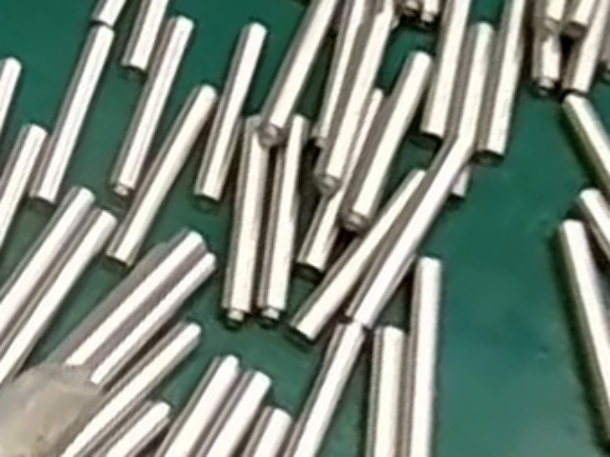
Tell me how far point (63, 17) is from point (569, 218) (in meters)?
0.144

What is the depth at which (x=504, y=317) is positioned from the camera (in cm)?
34.2

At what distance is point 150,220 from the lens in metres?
0.336

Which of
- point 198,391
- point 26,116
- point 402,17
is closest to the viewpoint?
point 198,391

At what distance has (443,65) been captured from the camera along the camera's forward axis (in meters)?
0.374

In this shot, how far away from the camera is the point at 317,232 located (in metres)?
0.340

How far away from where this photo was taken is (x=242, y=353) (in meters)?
0.322

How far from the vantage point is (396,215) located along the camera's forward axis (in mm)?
344

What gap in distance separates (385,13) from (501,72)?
1.37 inches

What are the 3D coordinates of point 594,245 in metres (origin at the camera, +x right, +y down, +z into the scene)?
(0.071, 0.004, 0.352)

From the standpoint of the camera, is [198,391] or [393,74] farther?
[393,74]

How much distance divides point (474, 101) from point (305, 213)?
60 mm

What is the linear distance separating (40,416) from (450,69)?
166 millimetres

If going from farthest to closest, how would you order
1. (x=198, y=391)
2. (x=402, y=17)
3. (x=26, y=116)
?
1. (x=402, y=17)
2. (x=26, y=116)
3. (x=198, y=391)

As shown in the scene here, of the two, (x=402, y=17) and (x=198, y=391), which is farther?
(x=402, y=17)

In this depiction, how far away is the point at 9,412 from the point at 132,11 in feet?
0.479

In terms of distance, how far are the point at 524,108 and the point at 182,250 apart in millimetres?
106

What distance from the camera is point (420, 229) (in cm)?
34.2

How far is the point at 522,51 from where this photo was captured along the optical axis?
381 millimetres

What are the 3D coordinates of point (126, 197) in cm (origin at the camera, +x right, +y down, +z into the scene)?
(-4.5, -0.8, 33.9)

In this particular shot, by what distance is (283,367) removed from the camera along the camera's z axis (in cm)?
32.3

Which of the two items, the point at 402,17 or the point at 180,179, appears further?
the point at 402,17

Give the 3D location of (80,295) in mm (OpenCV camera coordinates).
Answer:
(-54, 16, 323)
